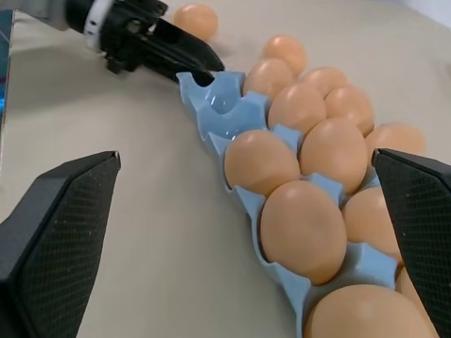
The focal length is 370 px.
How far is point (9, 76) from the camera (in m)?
0.29
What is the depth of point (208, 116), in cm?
26.4
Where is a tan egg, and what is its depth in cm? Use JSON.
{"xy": [363, 325], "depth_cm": 15.1}
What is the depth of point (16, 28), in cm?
35.6
